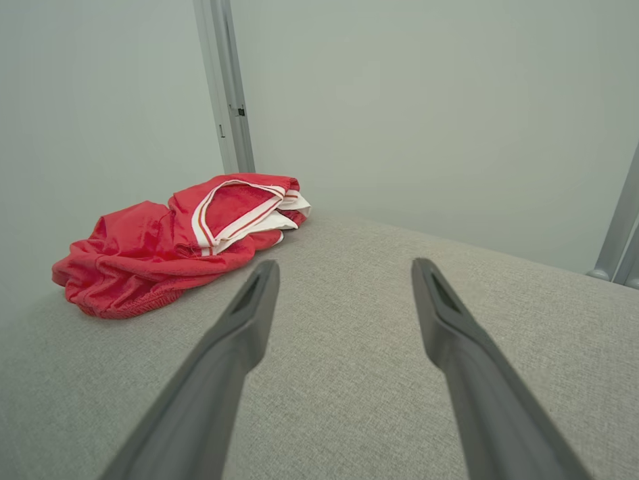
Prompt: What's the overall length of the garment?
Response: 31.8 centimeters.

